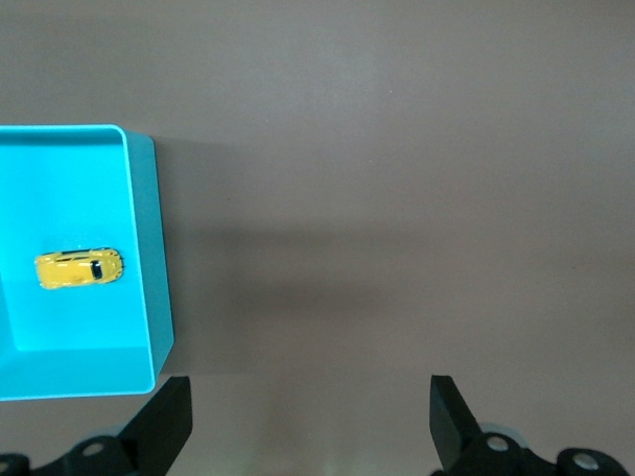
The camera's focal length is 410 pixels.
Q1. How much must you move, and which ways, to put your fingers on the bin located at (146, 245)?
A1. 21.7 cm to the left / 1.6 cm up / 31.7 cm forward.

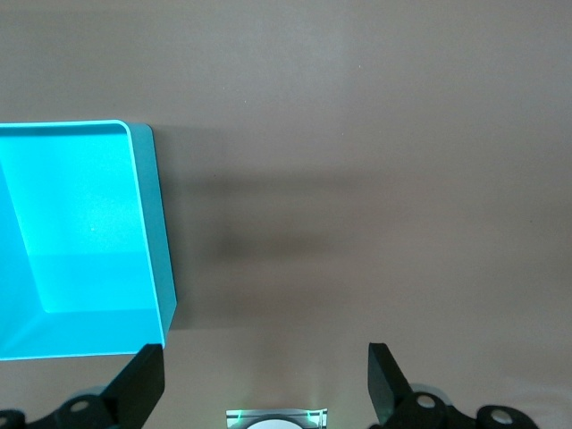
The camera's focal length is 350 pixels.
Q2. How much must you move, and which ways, to put your fingers on the turquoise bin located at (153, 232)?
A2. 17.7 cm to the left / 1.5 cm up / 31.4 cm forward.

